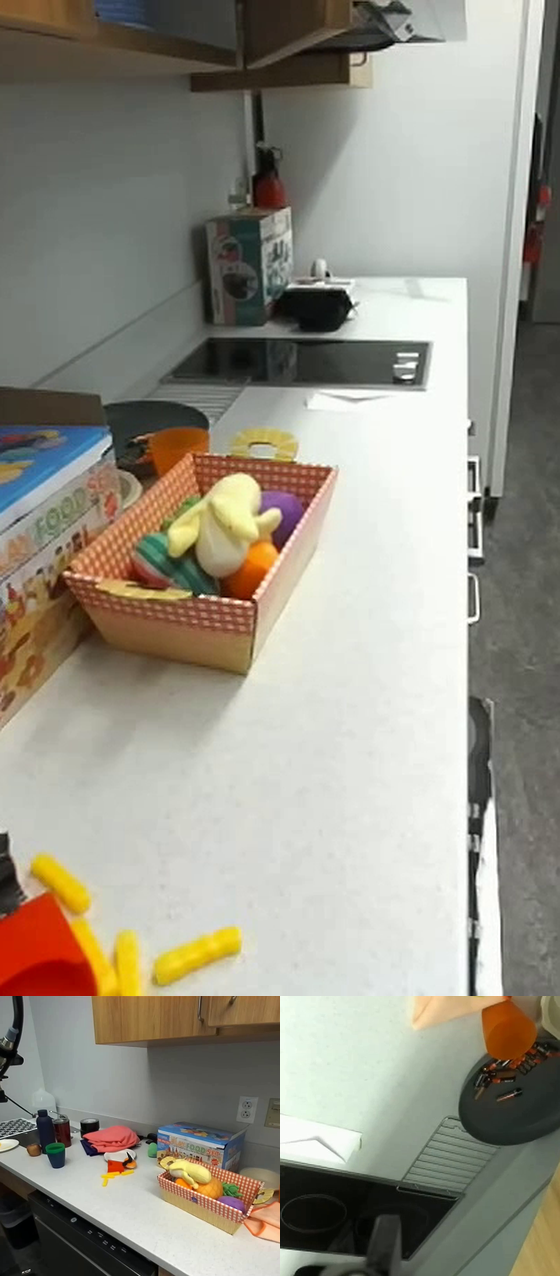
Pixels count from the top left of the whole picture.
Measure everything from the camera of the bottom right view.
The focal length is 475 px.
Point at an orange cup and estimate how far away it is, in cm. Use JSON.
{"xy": [510, 1033], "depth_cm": 73.0}
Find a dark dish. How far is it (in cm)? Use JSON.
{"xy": [527, 1120], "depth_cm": 97.1}
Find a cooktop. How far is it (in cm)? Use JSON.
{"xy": [327, 1243], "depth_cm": 120.4}
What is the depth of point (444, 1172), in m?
1.08
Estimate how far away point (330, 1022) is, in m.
0.73
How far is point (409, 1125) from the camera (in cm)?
93.7
